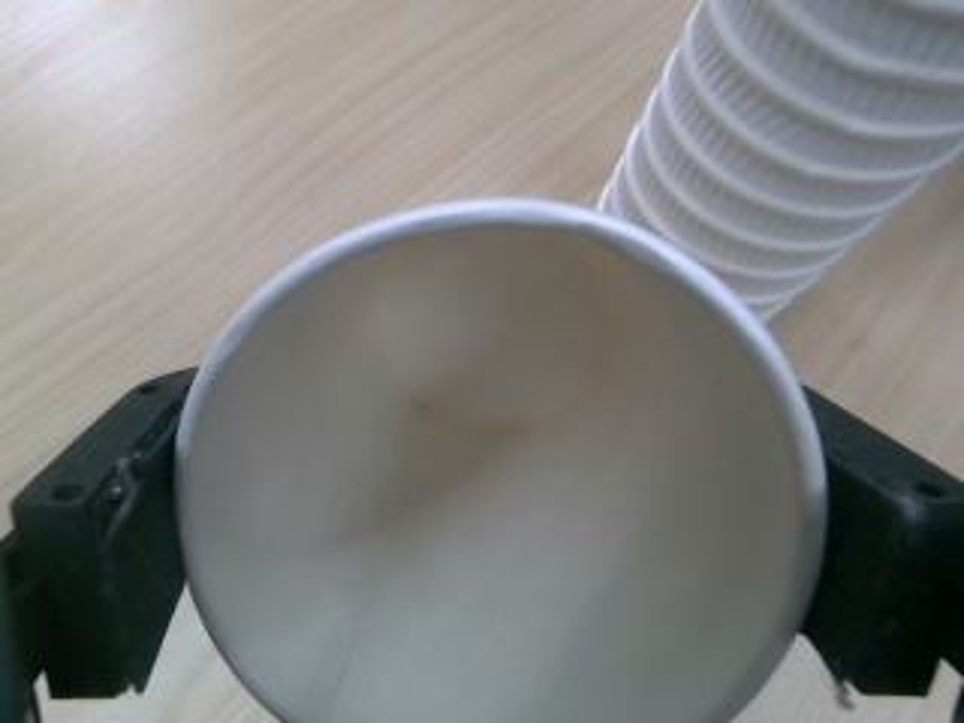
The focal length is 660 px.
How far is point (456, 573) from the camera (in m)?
0.11
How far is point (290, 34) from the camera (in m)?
0.31
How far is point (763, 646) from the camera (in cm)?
7.5
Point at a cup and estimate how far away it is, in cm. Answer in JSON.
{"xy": [501, 459], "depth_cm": 13.1}
